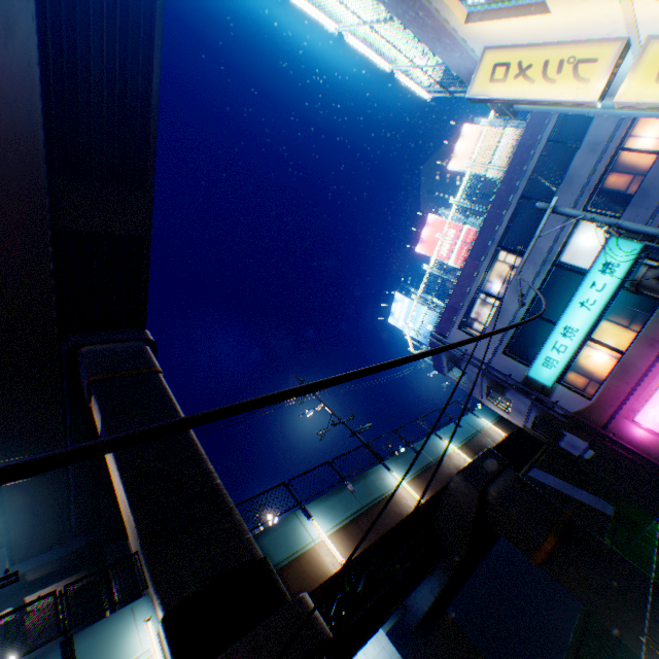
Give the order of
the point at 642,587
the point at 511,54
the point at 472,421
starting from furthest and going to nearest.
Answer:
the point at 472,421 → the point at 642,587 → the point at 511,54

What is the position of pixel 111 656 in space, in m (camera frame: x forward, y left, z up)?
(8.12, 5.36, -8.05)

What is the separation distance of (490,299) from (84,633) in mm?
21942

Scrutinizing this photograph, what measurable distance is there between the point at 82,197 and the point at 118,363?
8.01 m

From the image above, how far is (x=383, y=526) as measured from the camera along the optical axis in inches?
528

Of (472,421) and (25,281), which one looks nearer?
(25,281)

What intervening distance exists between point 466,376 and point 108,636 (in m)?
20.4

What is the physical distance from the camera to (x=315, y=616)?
30.7 feet

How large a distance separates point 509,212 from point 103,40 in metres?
20.5

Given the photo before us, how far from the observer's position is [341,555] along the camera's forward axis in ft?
39.1

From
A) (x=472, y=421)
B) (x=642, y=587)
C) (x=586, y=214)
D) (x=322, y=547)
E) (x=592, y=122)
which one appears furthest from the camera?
(x=472, y=421)

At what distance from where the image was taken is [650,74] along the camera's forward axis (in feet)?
17.0

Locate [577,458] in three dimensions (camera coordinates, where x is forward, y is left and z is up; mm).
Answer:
(18609, -13986, -7298)

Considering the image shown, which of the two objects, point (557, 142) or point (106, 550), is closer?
point (557, 142)

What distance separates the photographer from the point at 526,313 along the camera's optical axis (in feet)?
59.6

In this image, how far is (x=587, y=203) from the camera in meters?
16.3

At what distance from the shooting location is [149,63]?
14.8 metres

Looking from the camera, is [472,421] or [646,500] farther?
[472,421]

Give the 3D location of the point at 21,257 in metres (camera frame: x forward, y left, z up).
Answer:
(13.71, 12.83, 2.98)

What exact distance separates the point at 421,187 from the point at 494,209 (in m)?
63.1

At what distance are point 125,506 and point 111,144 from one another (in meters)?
15.4

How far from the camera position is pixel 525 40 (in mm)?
6230

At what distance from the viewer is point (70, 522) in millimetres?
23312
